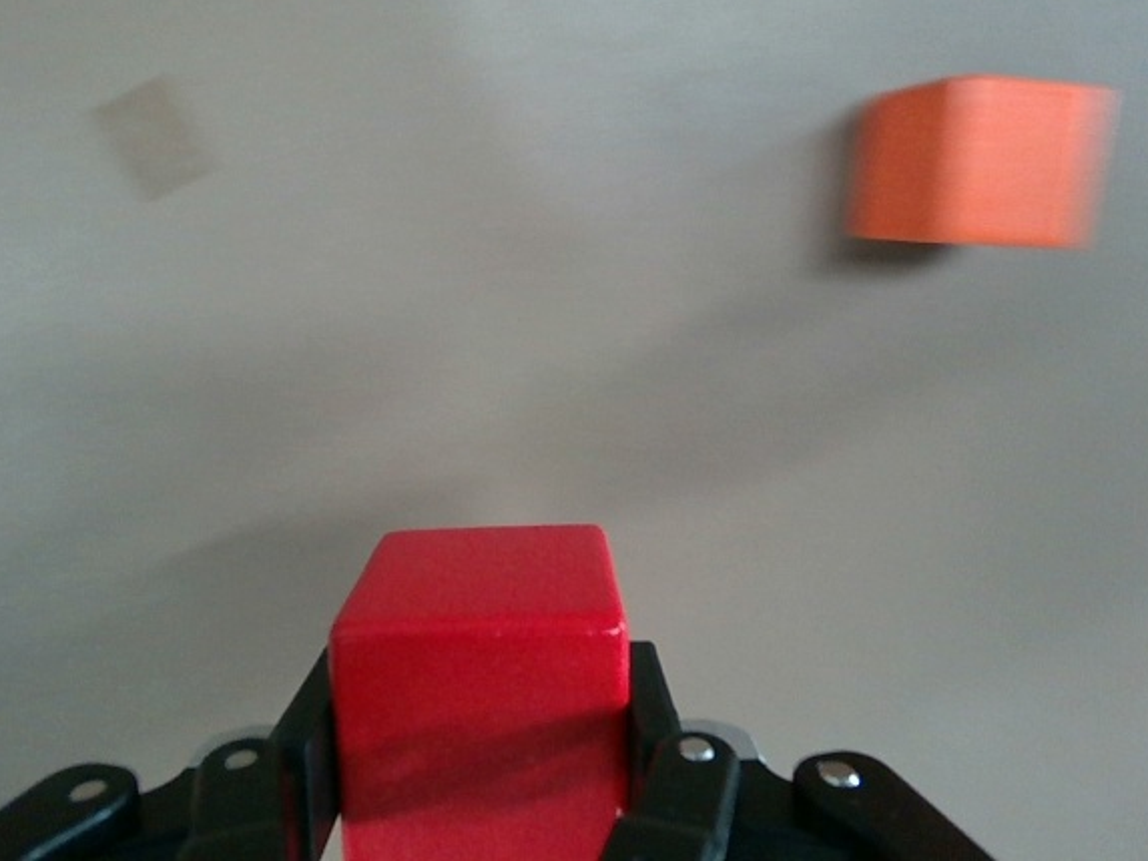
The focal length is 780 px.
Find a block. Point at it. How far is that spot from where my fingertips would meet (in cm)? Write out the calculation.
Where the fingertips would meet: at (491, 682), depth ≈ 16.4 cm
Block: at (478, 641), depth ≈ 12.3 cm
Ahead = object depth − fingertip depth = 12.3 − 16.4 = -4.1 cm
Right of the fingertips ≈ 0.1 cm
Down from the fingertips ≈ -2.2 cm
Total distance = √(ahead² + right² + down²) = √((-4.1)² + 0.1² + (-2.2)²) = 4.7 cm
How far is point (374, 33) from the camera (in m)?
0.233
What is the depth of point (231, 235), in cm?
23.7
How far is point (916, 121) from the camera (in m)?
0.249
